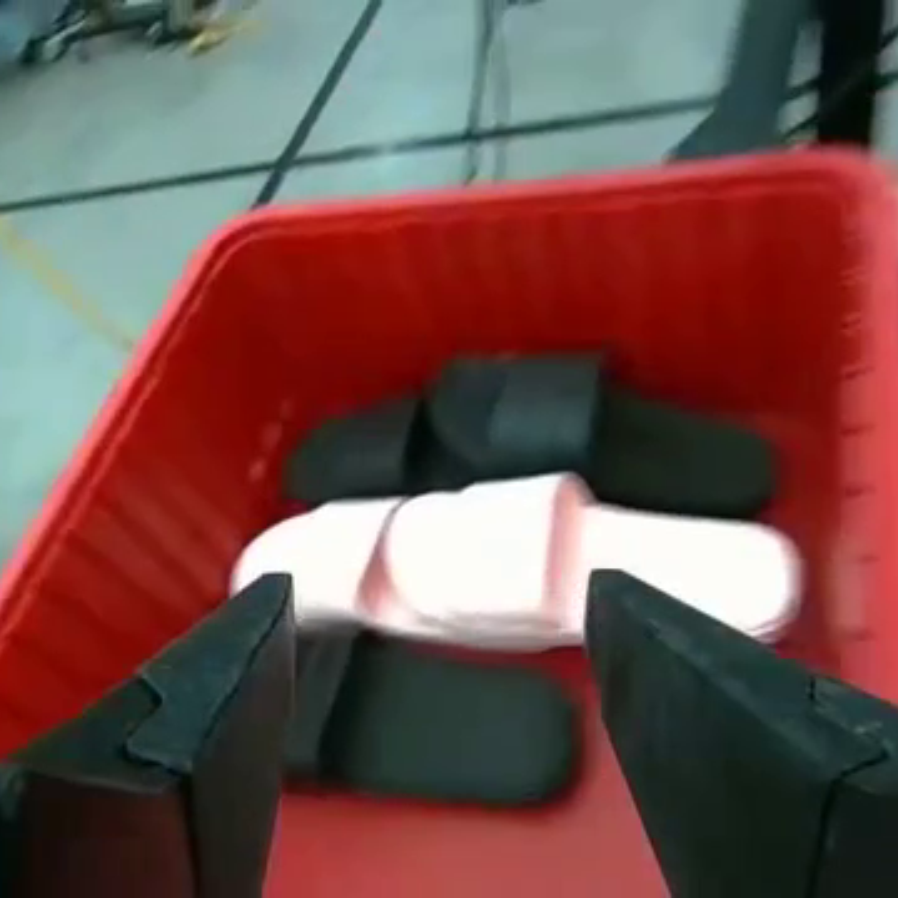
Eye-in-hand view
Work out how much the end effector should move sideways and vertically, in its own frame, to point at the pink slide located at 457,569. Move 4.5 cm to the right and 18.5 cm down.
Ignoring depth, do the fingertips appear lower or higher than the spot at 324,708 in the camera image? In the camera image, the fingertips appear higher than the spot at 324,708.
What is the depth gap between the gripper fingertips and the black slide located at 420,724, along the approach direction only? 31.1 cm from the fingertips.
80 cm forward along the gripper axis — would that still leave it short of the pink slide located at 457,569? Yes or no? no
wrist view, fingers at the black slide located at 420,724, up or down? Needs to go down.
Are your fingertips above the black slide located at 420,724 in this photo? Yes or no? Yes.
